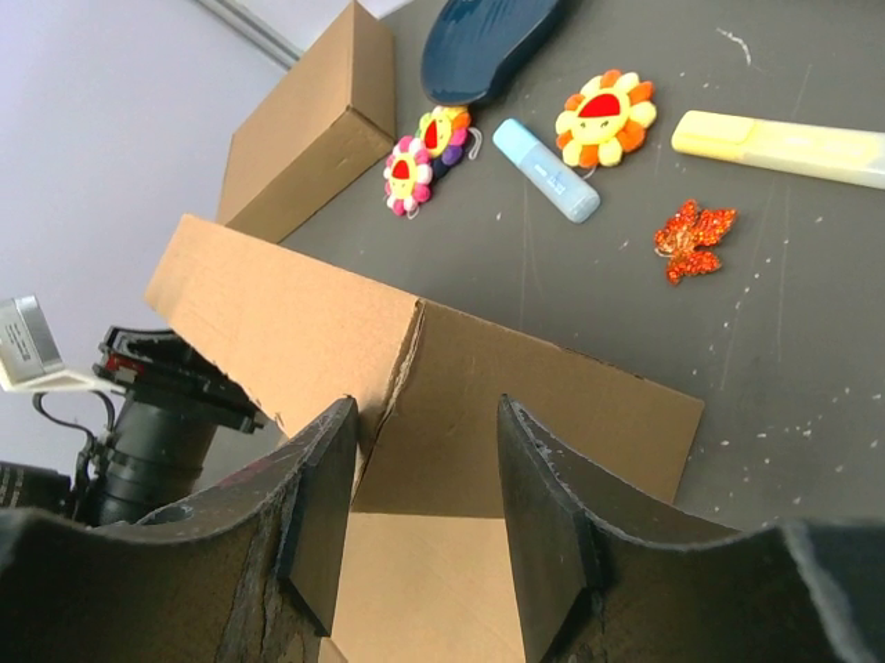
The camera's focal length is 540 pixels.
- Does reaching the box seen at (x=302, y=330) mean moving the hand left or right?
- Left
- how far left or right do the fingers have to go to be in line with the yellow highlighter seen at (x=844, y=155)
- Right 18.7 cm
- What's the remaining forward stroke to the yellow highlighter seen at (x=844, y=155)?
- Approx. 13.8 cm
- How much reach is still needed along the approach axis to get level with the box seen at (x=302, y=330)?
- Approx. 4.0 cm
